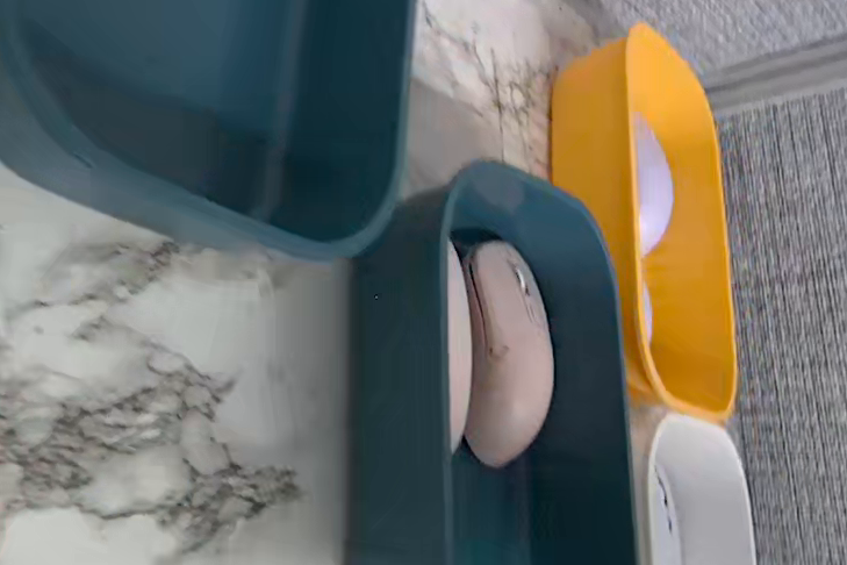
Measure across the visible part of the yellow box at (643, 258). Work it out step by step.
Actual span ≈ 20.8 cm
Edge pixels: (624, 38), (656, 402)
Apparent span = √((656 - 624)² + (402 - 38)²) = 365 px
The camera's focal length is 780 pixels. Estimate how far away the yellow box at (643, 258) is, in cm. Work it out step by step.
Depth = focal length × actual span / apparent span = 780 × 20.8 / 365 = 44.4 cm
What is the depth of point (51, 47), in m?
0.271
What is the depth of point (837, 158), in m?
0.763
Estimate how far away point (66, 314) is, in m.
0.260
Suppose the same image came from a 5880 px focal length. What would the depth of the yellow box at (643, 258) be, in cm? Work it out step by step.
Depth = focal length × actual span / apparent span = 5880 × 20.8 / 365 = 335.1 cm
